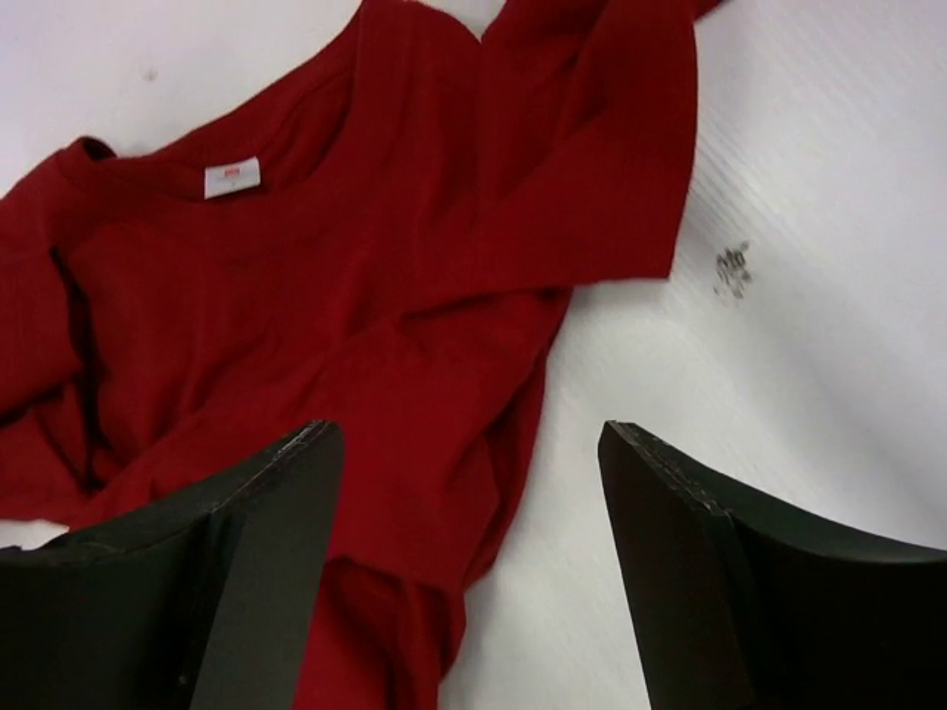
Q: How far ahead of the fingertips, along the approach axis, is the t-shirt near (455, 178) (inches)? Round it.
A: 5 inches more.
Q: Quick one: lateral offset from the jaws to the white label (inches)? Round it.
A: 4 inches to the left, more or less.
